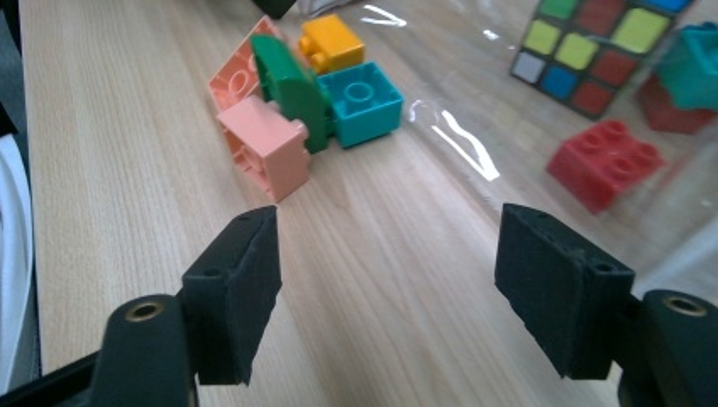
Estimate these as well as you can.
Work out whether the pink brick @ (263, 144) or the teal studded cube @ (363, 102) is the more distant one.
Out of the pink brick @ (263, 144) and the teal studded cube @ (363, 102), the one further from the camera is the teal studded cube.
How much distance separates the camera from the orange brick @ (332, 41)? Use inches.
The estimated depth of the orange brick @ (332, 41) from the camera is 7 inches.
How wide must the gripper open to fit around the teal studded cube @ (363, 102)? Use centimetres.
The real width of the teal studded cube @ (363, 102) is roughly 3 centimetres.
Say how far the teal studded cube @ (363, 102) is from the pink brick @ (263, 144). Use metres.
distance from the teal studded cube @ (363, 102) to the pink brick @ (263, 144) is roughly 0.05 metres
